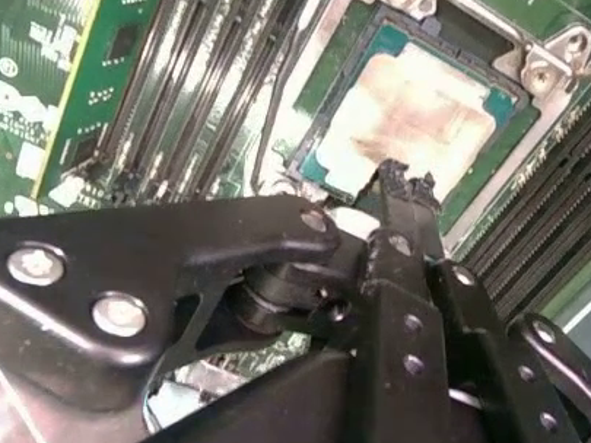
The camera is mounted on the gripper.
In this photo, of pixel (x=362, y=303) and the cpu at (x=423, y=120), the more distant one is the cpu at (x=423, y=120).
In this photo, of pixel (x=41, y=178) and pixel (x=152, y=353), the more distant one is pixel (x=41, y=178).
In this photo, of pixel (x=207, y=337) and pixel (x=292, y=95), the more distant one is pixel (x=292, y=95).
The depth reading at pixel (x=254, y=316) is 4.3 in.
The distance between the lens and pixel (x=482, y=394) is 3.5 in.
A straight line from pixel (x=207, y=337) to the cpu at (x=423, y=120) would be 3.7 in long.
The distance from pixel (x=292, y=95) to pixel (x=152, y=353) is 4.6 in.
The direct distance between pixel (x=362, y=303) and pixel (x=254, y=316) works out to 0.9 in.
